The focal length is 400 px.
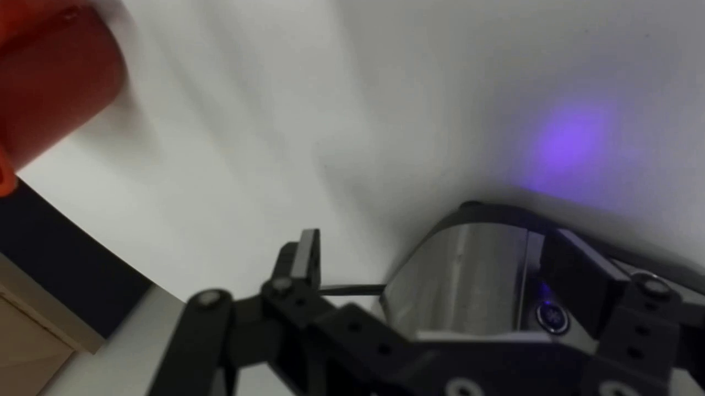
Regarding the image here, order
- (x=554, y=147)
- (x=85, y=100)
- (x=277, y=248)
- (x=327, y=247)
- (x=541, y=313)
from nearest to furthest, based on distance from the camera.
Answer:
(x=541, y=313)
(x=554, y=147)
(x=85, y=100)
(x=327, y=247)
(x=277, y=248)

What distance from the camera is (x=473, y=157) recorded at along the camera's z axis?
18.2cm

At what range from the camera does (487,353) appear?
93 millimetres

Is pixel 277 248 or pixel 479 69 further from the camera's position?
pixel 277 248

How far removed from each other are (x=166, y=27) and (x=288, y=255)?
133 millimetres

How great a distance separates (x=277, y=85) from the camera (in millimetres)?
193

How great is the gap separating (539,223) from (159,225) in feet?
0.947

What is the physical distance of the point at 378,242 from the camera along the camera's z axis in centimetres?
24.8

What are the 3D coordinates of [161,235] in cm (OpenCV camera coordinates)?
(-16.4, 3.1, 34.5)

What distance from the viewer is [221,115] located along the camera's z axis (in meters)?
0.221

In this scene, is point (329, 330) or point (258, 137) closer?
point (329, 330)

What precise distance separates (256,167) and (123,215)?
6.96 inches

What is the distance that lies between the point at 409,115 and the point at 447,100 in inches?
0.73

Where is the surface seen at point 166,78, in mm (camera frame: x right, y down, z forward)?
(-100, -65, 217)

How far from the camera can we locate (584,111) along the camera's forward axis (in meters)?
0.151

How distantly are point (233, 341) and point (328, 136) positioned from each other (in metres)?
0.122

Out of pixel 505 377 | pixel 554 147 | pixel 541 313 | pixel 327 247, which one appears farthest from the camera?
pixel 327 247

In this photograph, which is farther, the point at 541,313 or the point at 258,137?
the point at 258,137

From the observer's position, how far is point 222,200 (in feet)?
0.906

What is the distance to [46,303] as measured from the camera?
0.680m

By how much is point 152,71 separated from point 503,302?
8.12 inches

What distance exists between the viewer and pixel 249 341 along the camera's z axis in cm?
11.0

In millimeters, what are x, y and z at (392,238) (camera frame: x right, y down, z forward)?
(23, 23, 239)
